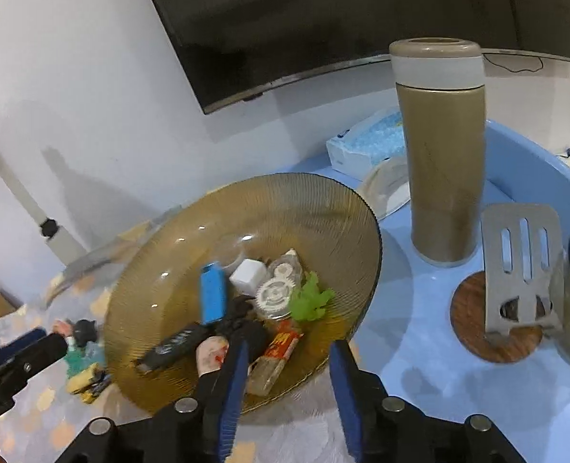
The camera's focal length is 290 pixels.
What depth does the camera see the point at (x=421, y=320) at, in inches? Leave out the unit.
9.0
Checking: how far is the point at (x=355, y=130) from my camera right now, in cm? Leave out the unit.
41.3
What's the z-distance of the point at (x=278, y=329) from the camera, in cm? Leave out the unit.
25.1
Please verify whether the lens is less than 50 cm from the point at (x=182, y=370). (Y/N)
Y
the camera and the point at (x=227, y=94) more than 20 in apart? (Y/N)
N
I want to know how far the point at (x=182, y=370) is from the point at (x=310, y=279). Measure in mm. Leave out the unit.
146
